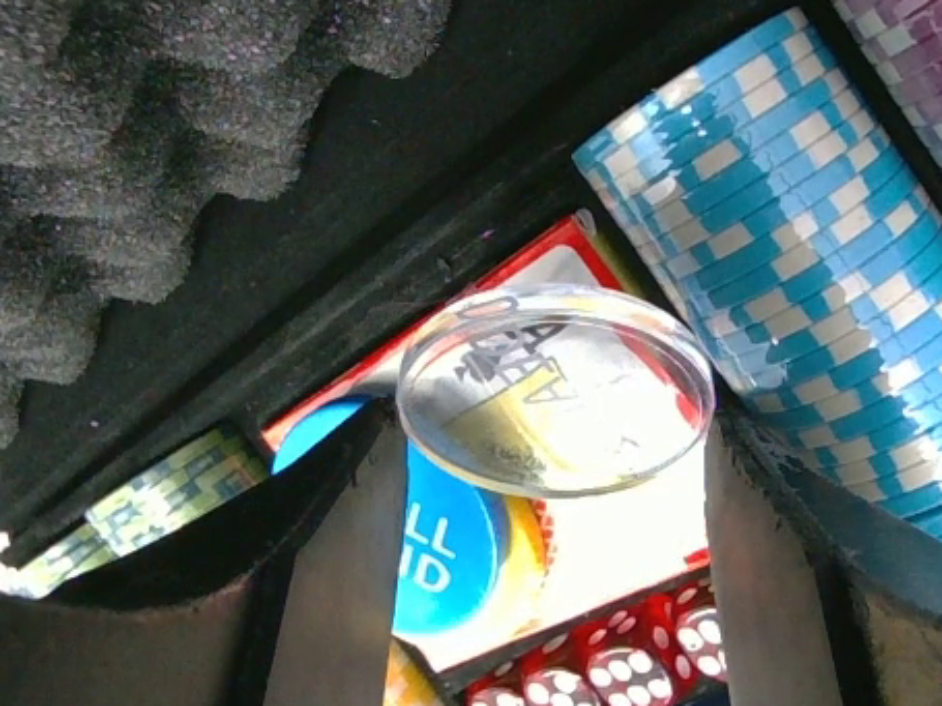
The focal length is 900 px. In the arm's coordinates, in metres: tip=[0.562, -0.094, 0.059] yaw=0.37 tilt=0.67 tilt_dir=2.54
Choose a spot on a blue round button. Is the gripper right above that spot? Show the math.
Blue round button: pixel (454, 514)
Where the gripper would land: (559, 432)
Error right in the picture ≈ -0.022 m
Error up in the picture ≈ -0.021 m
Picture right, in the arm's axes = (cos(yaw), sin(yaw)) = (cos(0.37), sin(0.37)) = (0.932, 0.362)
Picture up, in the arm's axes = (-sin(yaw), cos(yaw)) = (-0.362, 0.932)
Move = error right · picture right + error up · picture up = -0.022 · (0.932, 0.362) + (-0.021) · (-0.362, 0.932) = (-0.013, -0.028) m
Goal = tip + move = (0.562, -0.094) + (-0.013, -0.028) = (0.549, -0.122) m
Length of the move = √((-0.013)² + (-0.028)²) = 0.031 m
Lined up (within 0.02 m)? 0.031 ≥ 0.02, so no
